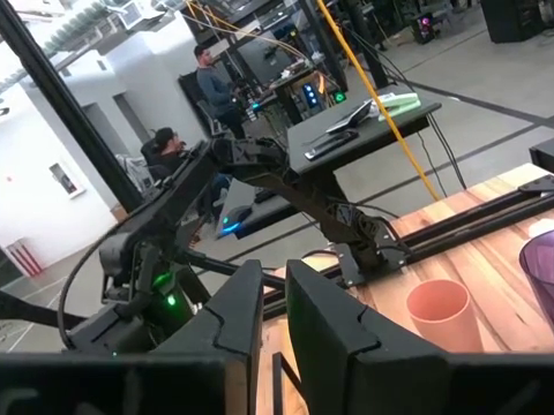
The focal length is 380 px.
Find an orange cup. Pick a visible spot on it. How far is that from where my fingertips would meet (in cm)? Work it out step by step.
Where the fingertips would meet: at (278, 274), depth ≈ 10.9 cm
Orange cup: at (439, 300), depth ≈ 50.4 cm
Forward = object depth - fingertip depth = 50.4 - 10.9 = 39.5 cm
Right of the fingertips ≈ 25.7 cm
Down from the fingertips ≈ 10.4 cm
Distance = sqrt(forward^2 + right^2 + down^2) = sqrt(39.5^2 + 25.7^2 + 10.4^2) = 48.3 cm
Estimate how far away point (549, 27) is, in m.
3.97
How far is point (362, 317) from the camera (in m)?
0.07
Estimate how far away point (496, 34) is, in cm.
431.5
